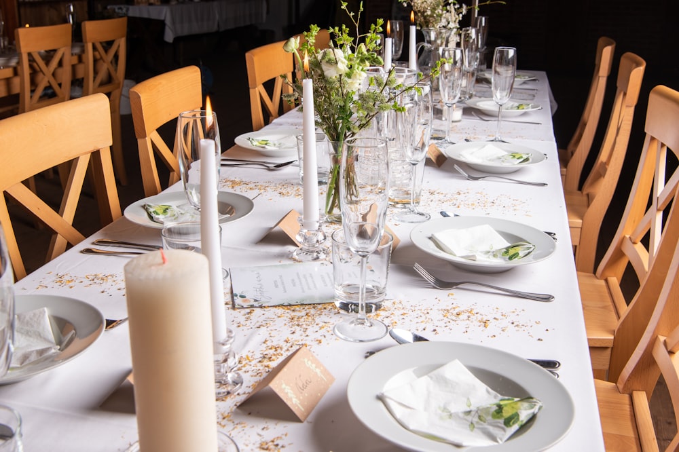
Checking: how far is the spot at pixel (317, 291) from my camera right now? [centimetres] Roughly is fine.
133 cm.

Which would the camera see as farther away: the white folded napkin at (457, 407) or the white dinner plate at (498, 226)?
The white dinner plate.

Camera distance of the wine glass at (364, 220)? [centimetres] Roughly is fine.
124 cm.

